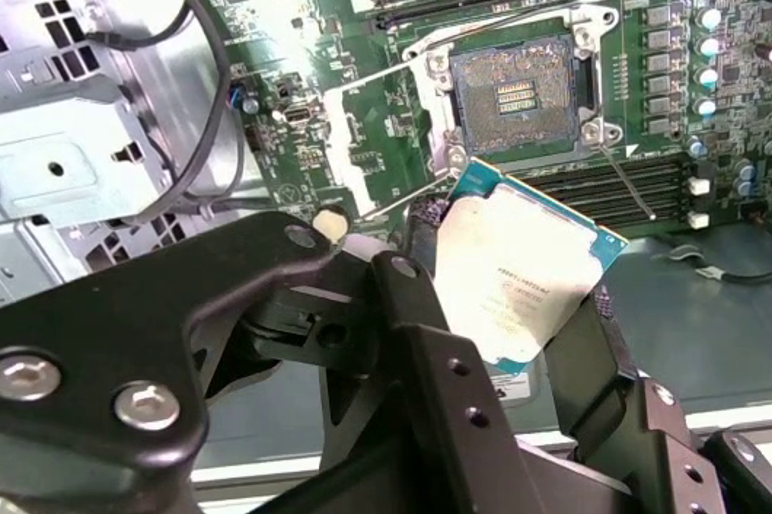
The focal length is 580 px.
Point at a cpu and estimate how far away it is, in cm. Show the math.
Pixel: (525, 271)
Edges: (437, 235), (574, 310)
Span in pixels = √((574 - 437)² + (310 - 235)²) = 156 px
True span ≈ 4.1 cm
Depth = focal length · true span / span in pixels = 580 · 4.1 / 156 = 15.2 cm
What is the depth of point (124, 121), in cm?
22.2
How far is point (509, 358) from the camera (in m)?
0.157
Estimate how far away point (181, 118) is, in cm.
31.3
